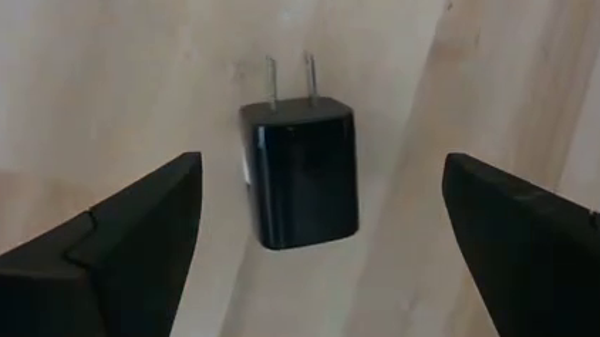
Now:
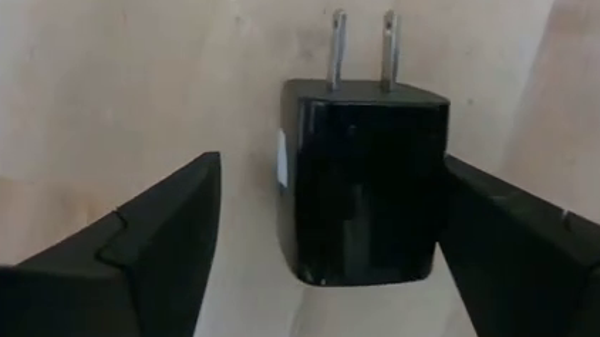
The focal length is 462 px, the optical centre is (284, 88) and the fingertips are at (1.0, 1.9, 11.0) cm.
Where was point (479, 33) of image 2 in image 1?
[375, 60]
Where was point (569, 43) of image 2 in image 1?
[447, 67]
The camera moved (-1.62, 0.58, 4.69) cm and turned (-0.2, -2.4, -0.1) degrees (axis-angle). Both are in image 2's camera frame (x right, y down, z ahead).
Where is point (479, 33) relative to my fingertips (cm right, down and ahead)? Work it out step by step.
Match in image 1: (375, 60)
Lens distortion: small
Without the rotation = (375, 60) rotated by (0.2, 2.4, 0.1) degrees = (395, 58)
Disparity in x = 395 - 479 = -84 px
Pixels from centre = 395 - 284 = 111 px
Depth = (focal length * move right - pixels from centre * move ahead) / disparity = (462 * (-1.62) - 111 * 4.69) / (-84) = (-748.44 - 520.59) / (-84) = -1269.03 / (-84) = 15.1 cm
Right of the camera = (x - centre x) * depth / focal length = (479 - 284) * 15.1 / 462 = 6.4 cm
Down from the camera = (y - centre y) * depth / focal length = (33 - 88) * 15.1 / 462 = -1.8 cm
Offset = (right, down, depth) - fingertips = (6.4, -1.8, 15.1) - (1.0, 1.9, 11.0) = (5.4, -3.7, 4.1) cm
Between the fingers? no
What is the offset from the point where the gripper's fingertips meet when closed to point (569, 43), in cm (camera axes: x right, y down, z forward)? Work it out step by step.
Match in image 1: (447, 67)
Lens distortion: small
Without the rotation = (447, 67) rotated by (0.2, 2.4, 0.1) degrees = (469, 65)
Disparity in x = 469 - 569 = -100 px
Pixels from centre = 469 - 284 = 185 px
Depth = (focal length * move right - pixels from centre * move ahead) / disparity = (462 * (-1.62) - 185 * 4.69) / (-100) = (-748.44 - 867.65) / (-100) = -1616.09 / (-100) = 16.2 cm
Right of the camera = (x - centre x) * depth / focal length = (569 - 284) * 16.2 / 462 = 10.0 cm
Down from the camera = (y - centre y) * depth / focal length = (43 - 88) * 16.2 / 462 = -1.6 cm
Offset = (right, down, depth) - fingertips = (10.0, -1.6, 16.2) - (1.0, 1.9, 11.0) = (9.0, -3.5, 5.2) cm
Between the fingers? no
